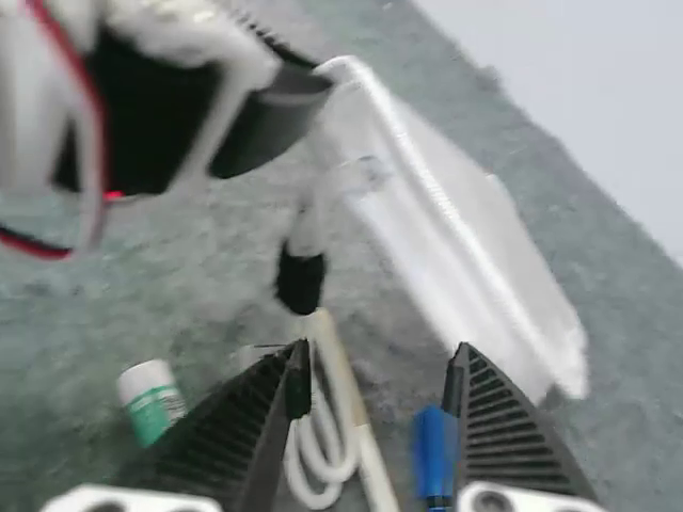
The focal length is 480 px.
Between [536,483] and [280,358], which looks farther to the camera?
[280,358]

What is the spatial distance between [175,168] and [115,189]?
1.3 cm

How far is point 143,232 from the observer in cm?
24.2

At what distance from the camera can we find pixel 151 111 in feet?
0.317

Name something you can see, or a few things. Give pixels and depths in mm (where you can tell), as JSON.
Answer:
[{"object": "blue pen", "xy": [431, 452], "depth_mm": 216}, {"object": "wooden pencil", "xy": [335, 374], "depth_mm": 225}, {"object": "pouch", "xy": [459, 244]}]

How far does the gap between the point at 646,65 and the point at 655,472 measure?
0.332 meters

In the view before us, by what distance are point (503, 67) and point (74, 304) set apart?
483 millimetres

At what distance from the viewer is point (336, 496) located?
0.648ft

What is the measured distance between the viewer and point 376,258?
277 mm

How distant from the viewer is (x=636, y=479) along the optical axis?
256mm

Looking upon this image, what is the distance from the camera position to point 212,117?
10.3 centimetres

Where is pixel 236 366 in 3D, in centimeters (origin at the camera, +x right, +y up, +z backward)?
(-5.1, -4.9, -21.6)

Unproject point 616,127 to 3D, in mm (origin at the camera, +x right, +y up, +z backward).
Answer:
(249, 121, -452)

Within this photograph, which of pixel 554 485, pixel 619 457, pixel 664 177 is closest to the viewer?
pixel 554 485

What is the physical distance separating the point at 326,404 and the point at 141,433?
77 mm

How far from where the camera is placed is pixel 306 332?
0.235m

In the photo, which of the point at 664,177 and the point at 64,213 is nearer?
the point at 64,213

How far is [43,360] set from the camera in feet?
0.640
